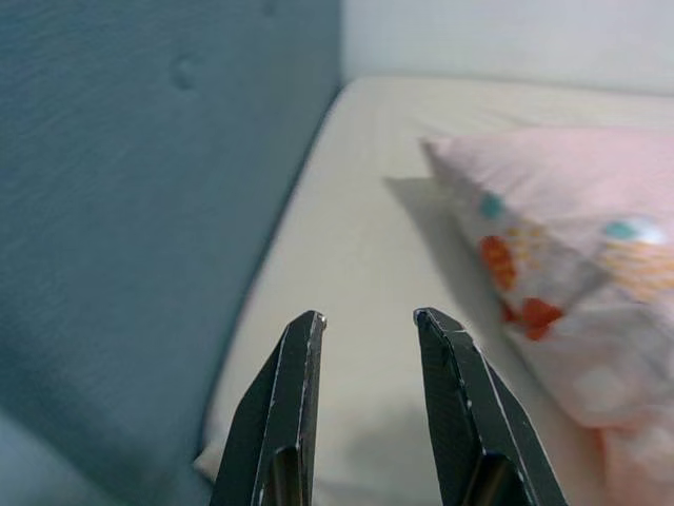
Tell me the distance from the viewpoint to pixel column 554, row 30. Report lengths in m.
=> 0.844 meters.
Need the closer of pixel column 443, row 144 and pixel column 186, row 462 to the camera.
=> Pixel column 186, row 462.
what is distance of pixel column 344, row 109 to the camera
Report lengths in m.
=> 0.851 meters.
